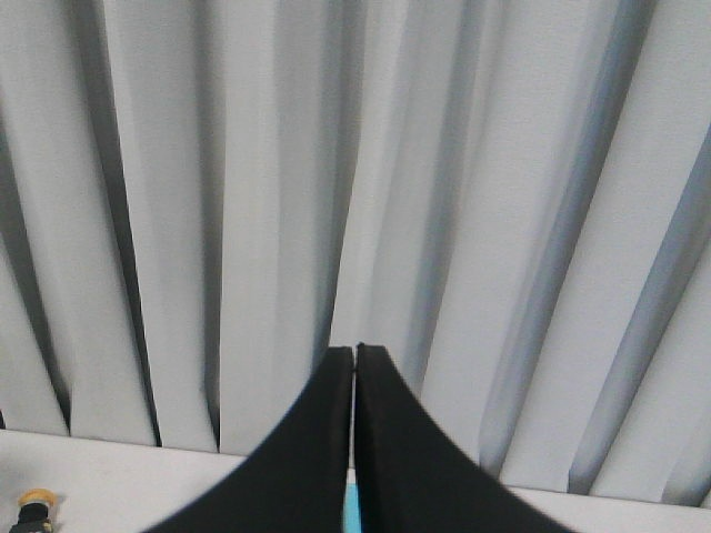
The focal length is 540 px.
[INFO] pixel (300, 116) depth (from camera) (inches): 19.4
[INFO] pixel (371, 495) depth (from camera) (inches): 3.2
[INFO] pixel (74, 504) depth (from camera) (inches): 25.5
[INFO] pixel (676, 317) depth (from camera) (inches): 21.8
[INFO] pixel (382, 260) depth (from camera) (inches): 22.0
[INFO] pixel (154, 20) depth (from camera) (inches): 18.2
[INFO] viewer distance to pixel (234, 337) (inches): 24.2
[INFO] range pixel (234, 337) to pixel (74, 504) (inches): 11.2
